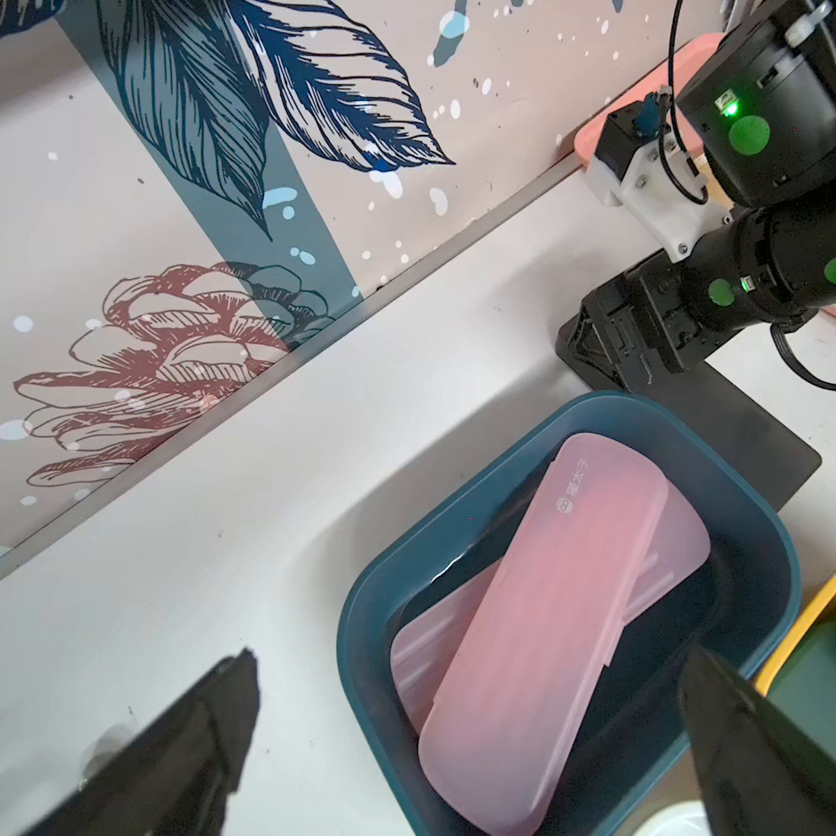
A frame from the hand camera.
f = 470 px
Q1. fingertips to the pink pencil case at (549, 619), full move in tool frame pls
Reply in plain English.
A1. In the end effector's own frame, reaching the pink pencil case at (549, 619) takes a move of 1.9 inches right, 5.6 inches down and 5.2 inches forward.

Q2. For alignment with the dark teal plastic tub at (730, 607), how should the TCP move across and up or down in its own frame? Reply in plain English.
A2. The in-plane displacement from the gripper axis to the dark teal plastic tub at (730, 607) amounts to 6.5 inches right and 6.0 inches down.

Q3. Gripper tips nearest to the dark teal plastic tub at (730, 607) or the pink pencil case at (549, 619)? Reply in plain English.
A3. Between the dark teal plastic tub at (730, 607) and the pink pencil case at (549, 619), the end effector is closest to the pink pencil case.

